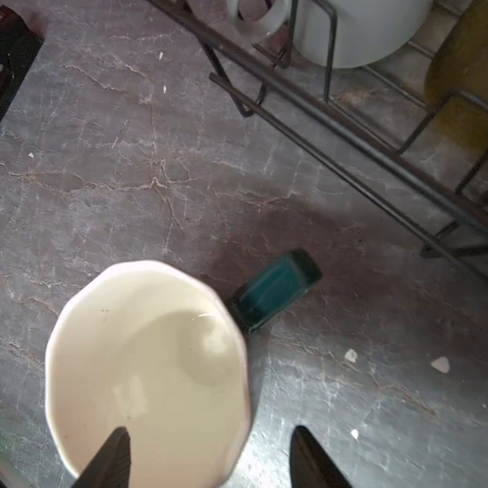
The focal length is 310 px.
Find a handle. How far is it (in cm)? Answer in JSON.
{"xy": [292, 274], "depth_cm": 11.5}
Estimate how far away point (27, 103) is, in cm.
29.6
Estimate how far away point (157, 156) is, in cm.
25.0
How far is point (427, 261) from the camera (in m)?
0.189
